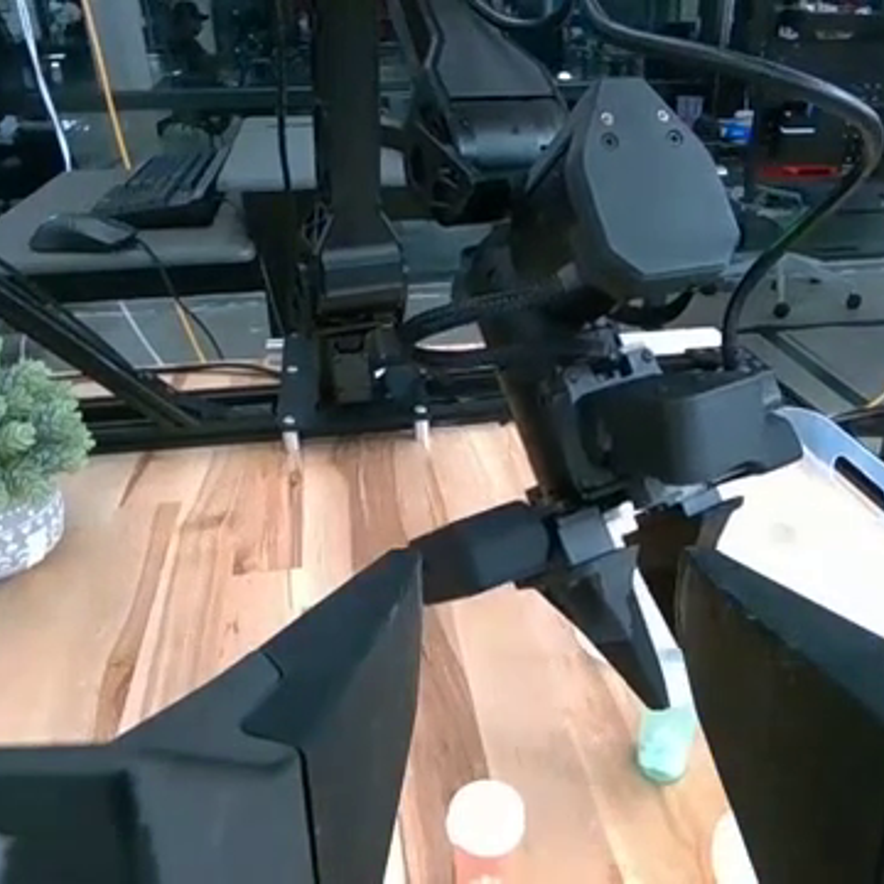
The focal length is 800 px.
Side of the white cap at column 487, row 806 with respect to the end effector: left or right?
left
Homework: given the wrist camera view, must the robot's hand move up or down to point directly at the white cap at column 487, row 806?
down
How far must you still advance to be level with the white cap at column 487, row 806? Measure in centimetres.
11.3 cm
